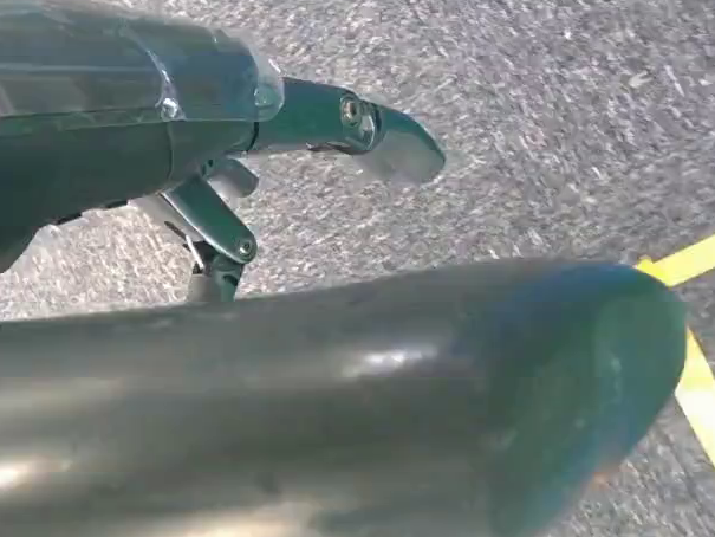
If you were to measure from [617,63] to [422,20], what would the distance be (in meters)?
0.197

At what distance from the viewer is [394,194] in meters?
0.579

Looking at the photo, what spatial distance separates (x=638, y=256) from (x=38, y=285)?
82.9cm

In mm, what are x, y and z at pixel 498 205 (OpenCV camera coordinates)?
(148, -67, 543)

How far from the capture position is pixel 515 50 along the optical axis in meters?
0.513

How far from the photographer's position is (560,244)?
529 millimetres

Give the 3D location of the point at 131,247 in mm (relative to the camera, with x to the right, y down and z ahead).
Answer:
(-322, -29, 706)

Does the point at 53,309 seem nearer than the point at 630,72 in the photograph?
No

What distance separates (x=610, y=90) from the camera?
492 mm

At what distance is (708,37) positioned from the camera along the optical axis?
461 millimetres

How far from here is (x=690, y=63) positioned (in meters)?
0.468

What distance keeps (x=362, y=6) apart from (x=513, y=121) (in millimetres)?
209

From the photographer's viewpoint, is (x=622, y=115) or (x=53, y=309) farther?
(x=53, y=309)

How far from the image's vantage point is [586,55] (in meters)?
0.493

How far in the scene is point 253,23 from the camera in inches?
23.62

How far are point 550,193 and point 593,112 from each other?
8.5 cm

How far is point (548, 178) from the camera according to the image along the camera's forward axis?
20.57 inches

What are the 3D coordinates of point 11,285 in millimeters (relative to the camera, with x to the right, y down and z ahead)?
(-567, 28, 795)

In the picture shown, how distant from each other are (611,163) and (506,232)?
118 millimetres

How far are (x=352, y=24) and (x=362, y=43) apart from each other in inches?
0.94
